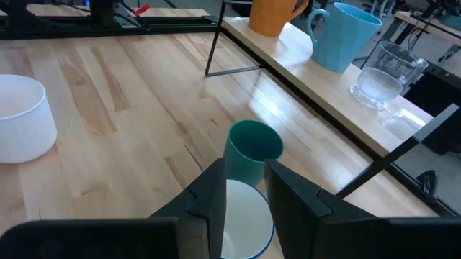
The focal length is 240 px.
For this frame, decide whether the end effector is aligned with the flowered mug at pixel (245,215) to within 0.045 metres.
A. Yes B. No
B
How far ahead of your fingertips is the flowered mug at pixel (245,215), counting only the way the gripper faces?
A. 0.096 metres B. 0.208 metres
A
From the wrist camera view, how far is the green cup at pixel (251,150) from the fingertips?
A. 0.178 metres B. 0.264 metres C. 0.082 metres D. 0.121 metres
B
